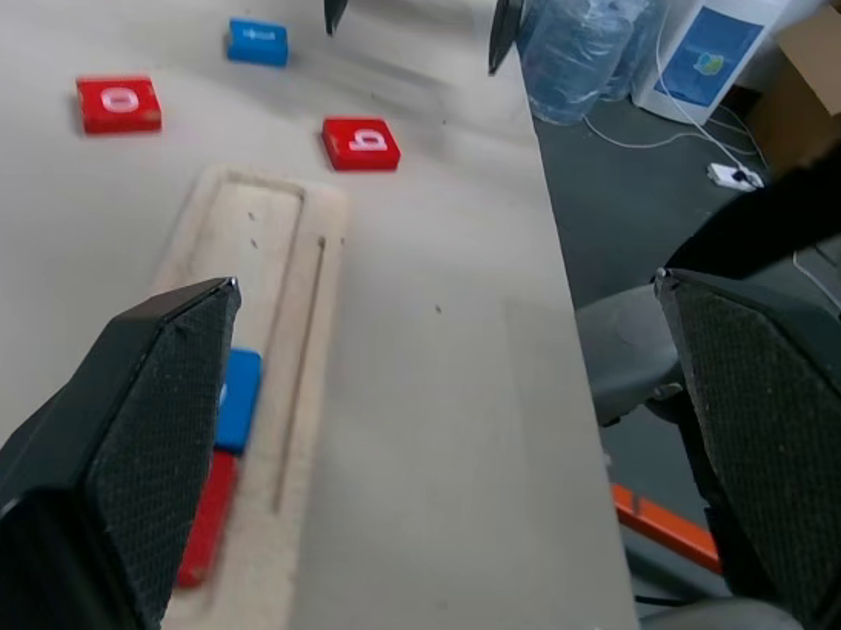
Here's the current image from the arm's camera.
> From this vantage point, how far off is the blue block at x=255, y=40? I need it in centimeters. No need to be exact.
32 centimeters
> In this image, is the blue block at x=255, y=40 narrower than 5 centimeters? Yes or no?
yes
